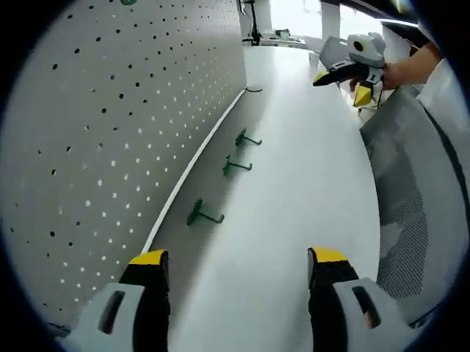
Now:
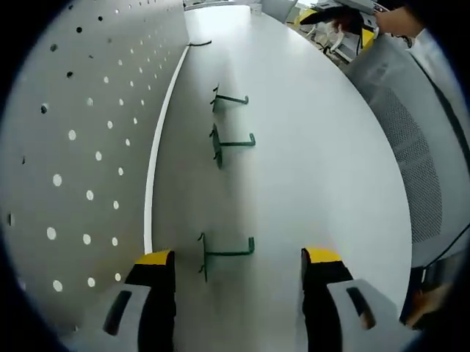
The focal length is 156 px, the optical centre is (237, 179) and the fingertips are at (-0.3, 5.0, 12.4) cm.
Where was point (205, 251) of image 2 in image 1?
[198, 211]
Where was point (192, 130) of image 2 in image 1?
[216, 154]
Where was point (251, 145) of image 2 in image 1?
[248, 169]
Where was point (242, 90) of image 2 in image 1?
[264, 135]
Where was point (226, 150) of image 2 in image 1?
[232, 167]
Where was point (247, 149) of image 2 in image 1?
[244, 171]
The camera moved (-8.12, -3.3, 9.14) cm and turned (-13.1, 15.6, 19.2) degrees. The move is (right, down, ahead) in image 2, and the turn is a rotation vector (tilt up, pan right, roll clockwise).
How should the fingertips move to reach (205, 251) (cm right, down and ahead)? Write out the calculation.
In image 1: (198, 211)
Lens distortion: small
Without the rotation = (198, 211) rotated by (13.1, -15.6, -19.2) degrees = (159, 196)
Disparity in y = 196 − 251 = -55 px
Pixels from centre = 196 − 179 = 17 px
Depth = (focal length × move down − pixels from centre × move ahead) ÷ disparity = (156 × (-3.3) − 17 × 9.14) ÷ (-55) = (-514.8 − 155.38) ÷ (-55) = -670.18 ÷ (-55) = 12.2 cm
Right of the camera ≈ -2.7 cm
Down from the camera ≈ 6.2 cm
Offset = (right, down, depth) − fingertips = (-2.7, 6.2, 12.2) − (-0.3, 5.0, 12.4) = (-2.4, 1.2, -0.2) cm
Would the fingertips close on that exact spot? maybe
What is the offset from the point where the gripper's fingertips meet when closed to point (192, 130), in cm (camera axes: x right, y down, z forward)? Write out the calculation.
In image 1: (216, 154)
Lens distortion: too large to triangulate
Depth by eye ≈ 16.3 cm
Right of the camera ≈ -5.0 cm
Down from the camera ≈ -5.4 cm
Offset = (right, down, depth) − fingertips = (-5.0, -5.4, 16.3) − (-0.3, 5.0, 12.4) = (-4.7, -10.4, 3.9) cm
Would the fingertips close on that exact spot? no
